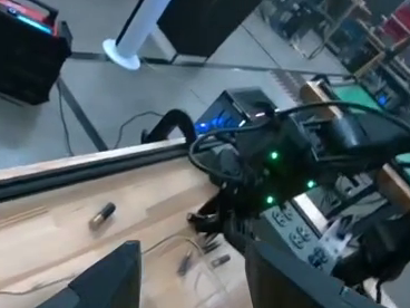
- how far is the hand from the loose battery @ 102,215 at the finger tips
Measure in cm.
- approximately 38.4 centimetres
